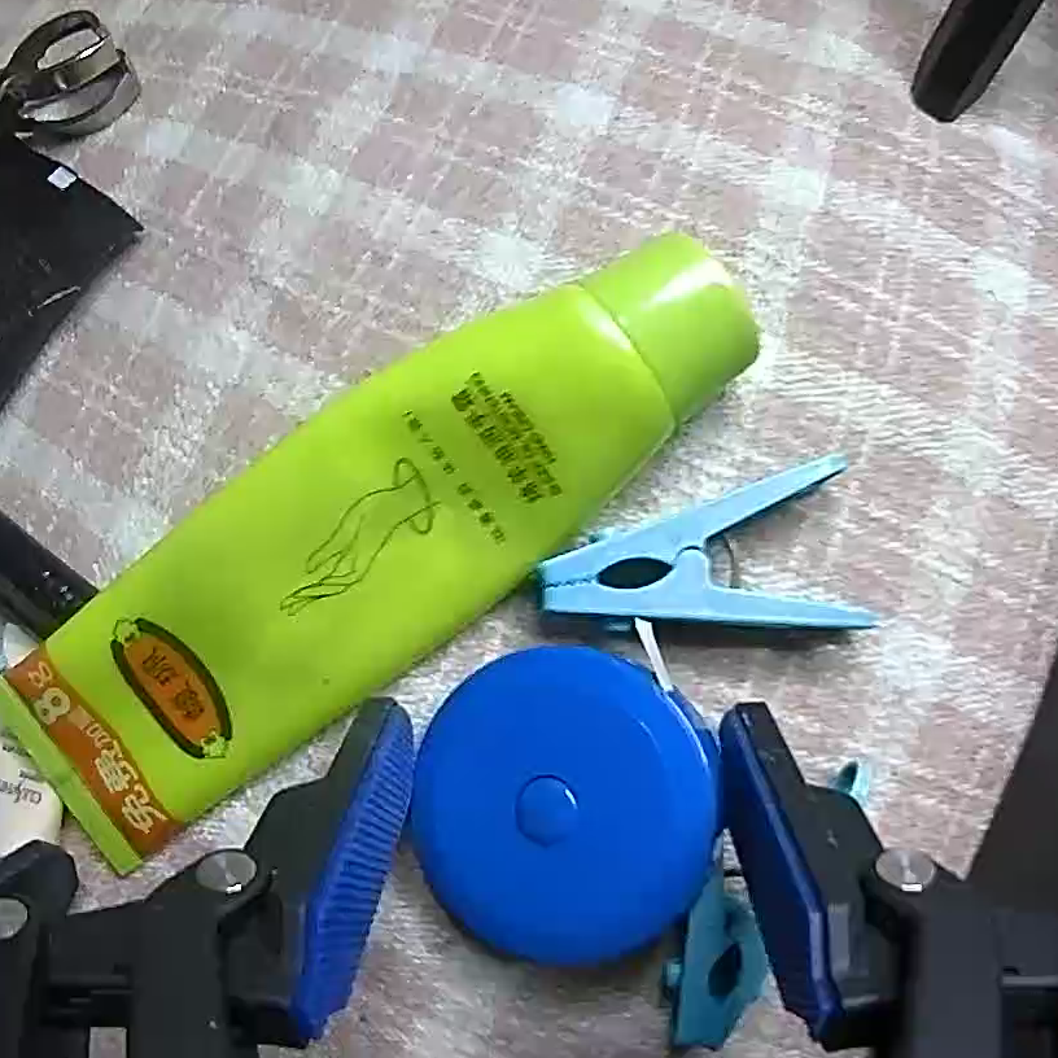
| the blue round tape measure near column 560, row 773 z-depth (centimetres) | 10.8 |
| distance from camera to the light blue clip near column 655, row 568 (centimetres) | 12.6 |
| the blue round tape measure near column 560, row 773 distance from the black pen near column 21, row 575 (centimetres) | 10.8 |
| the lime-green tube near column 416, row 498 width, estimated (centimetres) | 4.1 |
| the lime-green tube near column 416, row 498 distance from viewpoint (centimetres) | 12.4 |
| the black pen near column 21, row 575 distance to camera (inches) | 5.0 |
